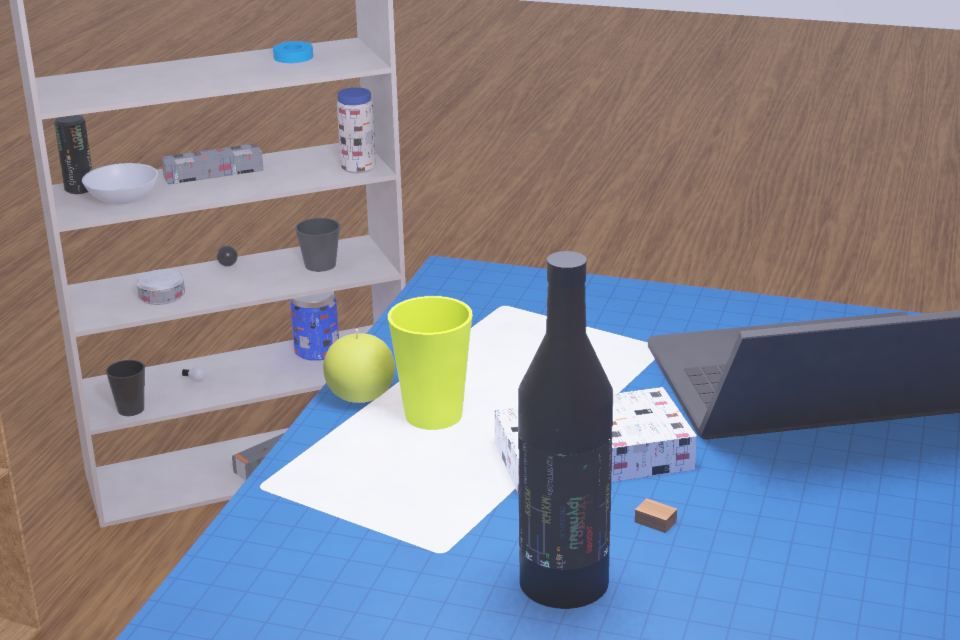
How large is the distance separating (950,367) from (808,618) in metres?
0.331

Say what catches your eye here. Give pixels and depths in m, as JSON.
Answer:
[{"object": "cup", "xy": [431, 358], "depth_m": 1.472}, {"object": "bottle", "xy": [565, 452], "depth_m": 1.193}]

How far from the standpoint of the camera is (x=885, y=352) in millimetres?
1395

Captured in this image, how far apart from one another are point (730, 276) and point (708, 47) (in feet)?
6.280

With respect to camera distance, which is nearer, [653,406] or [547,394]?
[547,394]

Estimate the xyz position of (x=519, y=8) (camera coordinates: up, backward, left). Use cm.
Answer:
(121.9, -596.5, -15.5)

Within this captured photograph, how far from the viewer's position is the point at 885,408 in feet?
4.917

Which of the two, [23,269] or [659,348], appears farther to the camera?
[23,269]

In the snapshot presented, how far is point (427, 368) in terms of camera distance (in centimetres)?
147.8

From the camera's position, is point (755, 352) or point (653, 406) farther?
point (653, 406)

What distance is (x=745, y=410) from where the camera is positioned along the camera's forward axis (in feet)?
4.771

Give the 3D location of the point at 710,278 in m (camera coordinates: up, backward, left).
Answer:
(0.102, -3.763, -0.569)

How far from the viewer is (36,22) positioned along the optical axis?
591.2cm

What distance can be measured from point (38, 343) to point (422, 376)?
225.1 cm

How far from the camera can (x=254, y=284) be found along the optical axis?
111.37 inches

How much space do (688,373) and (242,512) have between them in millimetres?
489

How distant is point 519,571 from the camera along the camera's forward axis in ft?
4.223

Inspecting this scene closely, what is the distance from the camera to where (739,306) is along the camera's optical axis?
175.2 centimetres
